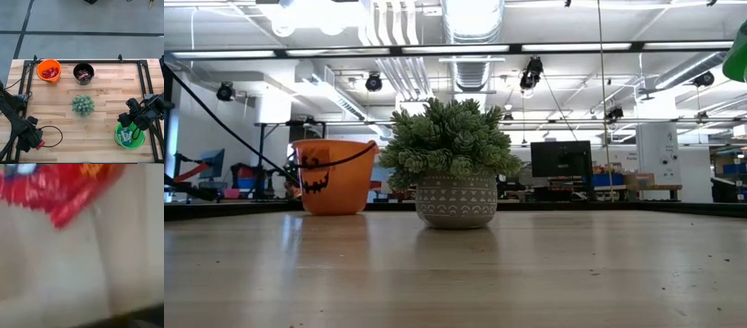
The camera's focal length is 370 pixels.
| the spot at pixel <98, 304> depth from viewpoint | 7.4 inches. |
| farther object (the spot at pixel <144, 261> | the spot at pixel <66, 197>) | The spot at pixel <144, 261>. |
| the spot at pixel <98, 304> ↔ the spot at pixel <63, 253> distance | 1.5 inches. |
